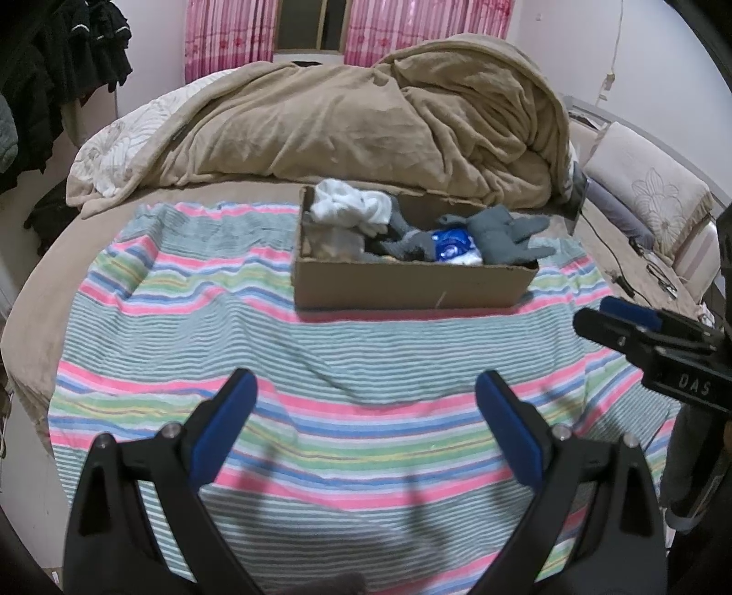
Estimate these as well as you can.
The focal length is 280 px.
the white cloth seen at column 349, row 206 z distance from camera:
26 cm
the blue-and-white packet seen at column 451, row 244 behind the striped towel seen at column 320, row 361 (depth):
7 cm
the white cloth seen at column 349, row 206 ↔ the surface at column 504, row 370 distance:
22 cm
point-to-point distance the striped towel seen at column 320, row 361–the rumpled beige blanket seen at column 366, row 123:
44 cm
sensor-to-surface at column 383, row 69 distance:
57 cm
